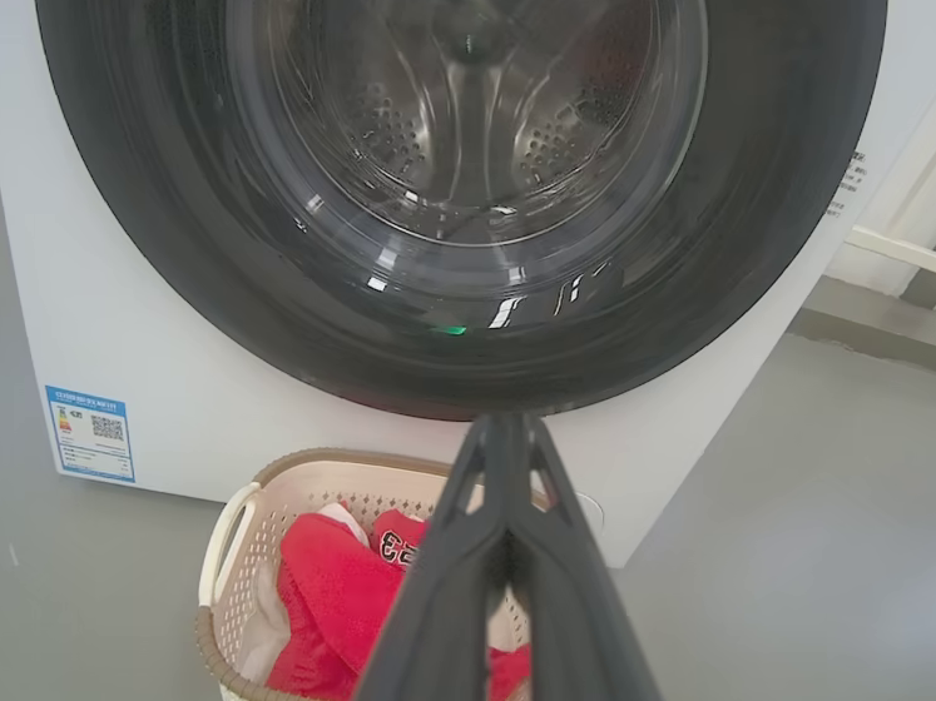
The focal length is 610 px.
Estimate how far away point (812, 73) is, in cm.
35.5
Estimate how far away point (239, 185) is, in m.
0.406
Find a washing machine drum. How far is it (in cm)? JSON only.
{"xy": [464, 118], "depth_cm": 44.8}
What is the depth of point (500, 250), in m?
0.490
